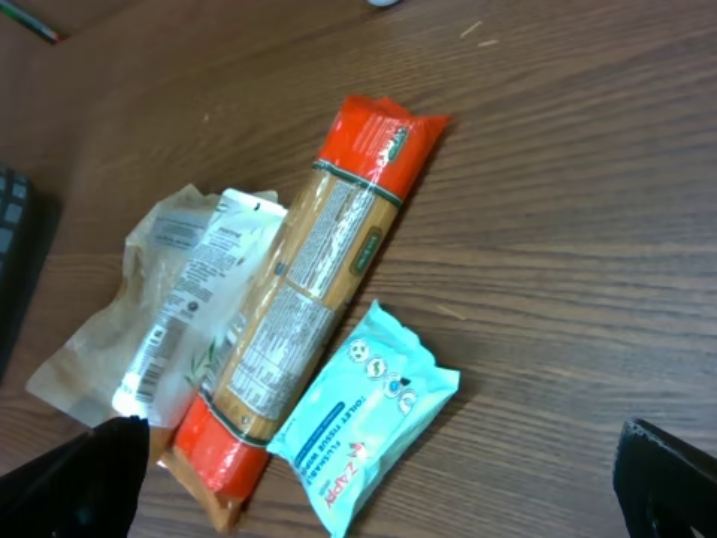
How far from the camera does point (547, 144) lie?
28.9 cm

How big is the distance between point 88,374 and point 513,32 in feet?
1.373

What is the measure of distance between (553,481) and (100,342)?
14.14 inches

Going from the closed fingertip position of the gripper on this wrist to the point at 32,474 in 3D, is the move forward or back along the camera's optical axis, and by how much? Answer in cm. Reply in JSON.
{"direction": "back", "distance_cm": 2.5}

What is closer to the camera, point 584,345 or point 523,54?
point 584,345

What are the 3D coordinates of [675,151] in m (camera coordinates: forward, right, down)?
(0.248, 0.168, -0.062)

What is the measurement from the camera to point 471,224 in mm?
302

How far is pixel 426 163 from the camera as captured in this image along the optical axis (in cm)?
33.6

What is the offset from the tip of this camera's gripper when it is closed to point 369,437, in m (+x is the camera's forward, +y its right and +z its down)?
(0.173, 0.003, 0.059)

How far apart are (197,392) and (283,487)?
0.092m

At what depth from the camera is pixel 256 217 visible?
0.386 metres

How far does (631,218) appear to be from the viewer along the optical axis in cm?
25.1

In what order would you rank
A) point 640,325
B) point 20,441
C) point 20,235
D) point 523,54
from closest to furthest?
point 640,325 < point 523,54 < point 20,441 < point 20,235

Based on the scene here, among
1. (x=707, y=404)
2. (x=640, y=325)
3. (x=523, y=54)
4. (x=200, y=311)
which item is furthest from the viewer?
(x=200, y=311)

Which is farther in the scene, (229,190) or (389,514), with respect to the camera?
(229,190)

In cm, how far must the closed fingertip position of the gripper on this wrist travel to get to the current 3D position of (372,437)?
18.3

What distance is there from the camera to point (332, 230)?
32.0 cm

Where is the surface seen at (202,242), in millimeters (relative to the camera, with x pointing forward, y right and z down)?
(381, -121, -20)

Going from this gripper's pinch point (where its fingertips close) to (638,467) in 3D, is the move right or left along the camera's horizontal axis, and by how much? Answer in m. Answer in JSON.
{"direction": "right", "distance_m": 0.047}

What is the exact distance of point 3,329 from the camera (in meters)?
0.598

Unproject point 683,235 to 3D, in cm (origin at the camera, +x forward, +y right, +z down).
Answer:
(23.5, 16.3, -1.7)

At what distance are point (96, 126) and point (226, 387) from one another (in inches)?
19.41

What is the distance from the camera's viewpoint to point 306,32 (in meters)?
0.458

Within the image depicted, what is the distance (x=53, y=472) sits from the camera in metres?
0.071

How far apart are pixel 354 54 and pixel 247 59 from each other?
0.146 m

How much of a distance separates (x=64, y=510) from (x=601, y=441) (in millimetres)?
229
